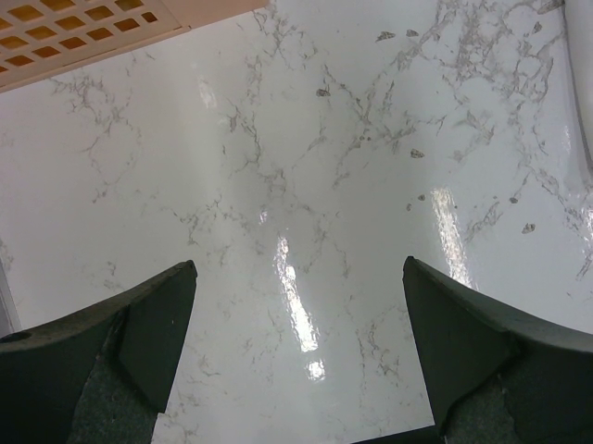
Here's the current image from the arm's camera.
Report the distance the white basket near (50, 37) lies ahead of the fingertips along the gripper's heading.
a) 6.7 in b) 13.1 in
a

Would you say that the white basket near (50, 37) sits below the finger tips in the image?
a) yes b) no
b

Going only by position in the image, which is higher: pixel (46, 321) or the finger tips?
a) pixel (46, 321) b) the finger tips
b

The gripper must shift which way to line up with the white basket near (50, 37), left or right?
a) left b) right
a

